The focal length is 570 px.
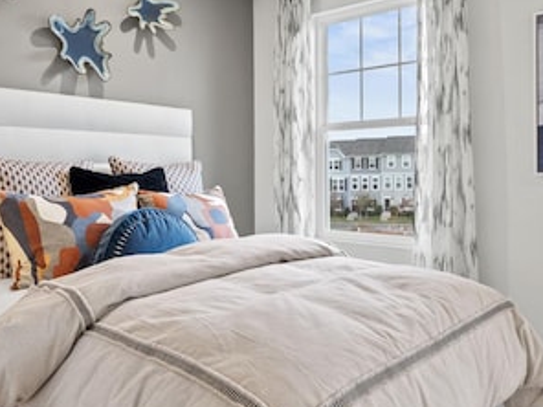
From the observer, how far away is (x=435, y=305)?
1.76 m

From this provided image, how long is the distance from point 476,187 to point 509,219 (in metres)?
0.23

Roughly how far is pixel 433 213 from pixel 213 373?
86.3 inches

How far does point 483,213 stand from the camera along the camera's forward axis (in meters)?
3.10

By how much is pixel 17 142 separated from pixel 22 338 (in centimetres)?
143

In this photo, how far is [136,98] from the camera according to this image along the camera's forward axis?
131 inches

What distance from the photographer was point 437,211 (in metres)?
3.16

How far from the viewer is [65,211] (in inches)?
86.3

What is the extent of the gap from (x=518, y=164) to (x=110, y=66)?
2.28 m

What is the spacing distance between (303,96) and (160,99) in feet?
3.19

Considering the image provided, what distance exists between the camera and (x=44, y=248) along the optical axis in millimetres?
2127

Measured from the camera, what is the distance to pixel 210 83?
380 centimetres

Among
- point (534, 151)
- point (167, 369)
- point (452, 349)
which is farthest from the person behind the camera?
point (534, 151)

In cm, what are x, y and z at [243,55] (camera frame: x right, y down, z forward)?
(-21, -107, 403)

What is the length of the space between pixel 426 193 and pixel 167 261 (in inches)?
72.9

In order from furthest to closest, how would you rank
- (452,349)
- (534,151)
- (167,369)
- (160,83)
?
(160,83), (534,151), (452,349), (167,369)

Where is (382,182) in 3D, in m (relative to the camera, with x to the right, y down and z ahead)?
(0.70, -0.14, 3.63)

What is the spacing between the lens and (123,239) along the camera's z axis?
2119 millimetres

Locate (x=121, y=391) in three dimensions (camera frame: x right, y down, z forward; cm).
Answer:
(-35, 44, 135)

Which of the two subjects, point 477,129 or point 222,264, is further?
point 477,129

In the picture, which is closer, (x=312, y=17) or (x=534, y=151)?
(x=534, y=151)

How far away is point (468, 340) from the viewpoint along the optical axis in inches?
69.1

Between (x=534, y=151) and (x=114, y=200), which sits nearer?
(x=114, y=200)
